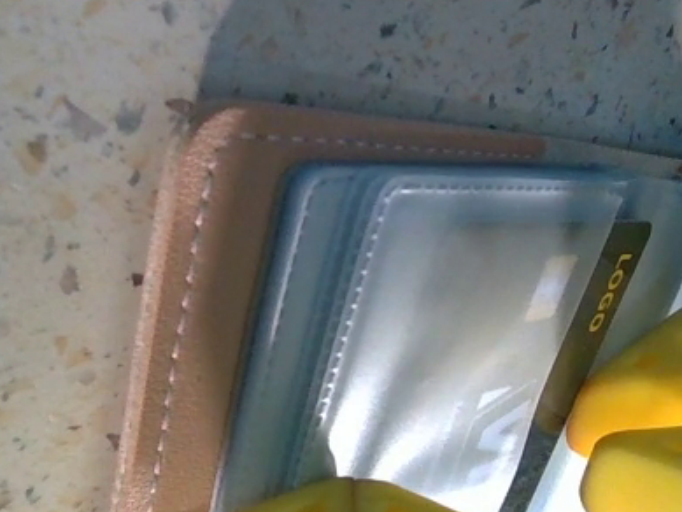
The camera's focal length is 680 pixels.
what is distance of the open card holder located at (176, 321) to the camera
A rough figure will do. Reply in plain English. The range from the camera to the open card holder located at (176, 321) is 0.07 metres.
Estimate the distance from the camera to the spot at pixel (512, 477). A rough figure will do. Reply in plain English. The distance between the lens and the spot at pixel (512, 477) is 0.13 metres.
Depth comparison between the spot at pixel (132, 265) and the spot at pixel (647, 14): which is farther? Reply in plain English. Between the spot at pixel (132, 265) and the spot at pixel (647, 14), the more distant from the lens is the spot at pixel (647, 14).
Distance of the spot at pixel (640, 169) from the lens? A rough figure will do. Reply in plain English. The spot at pixel (640, 169) appears at a camera distance of 0.11 metres.
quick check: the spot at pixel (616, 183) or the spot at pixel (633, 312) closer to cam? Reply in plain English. Comparing the spot at pixel (616, 183) and the spot at pixel (633, 312), the smaller distance from the camera belongs to the spot at pixel (616, 183).
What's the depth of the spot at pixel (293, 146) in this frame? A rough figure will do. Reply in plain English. The spot at pixel (293, 146) appears at a camera distance of 0.07 metres.
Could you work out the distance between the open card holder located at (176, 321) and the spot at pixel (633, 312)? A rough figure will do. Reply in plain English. As the crow flies, the open card holder located at (176, 321) to the spot at pixel (633, 312) is 0.09 metres.
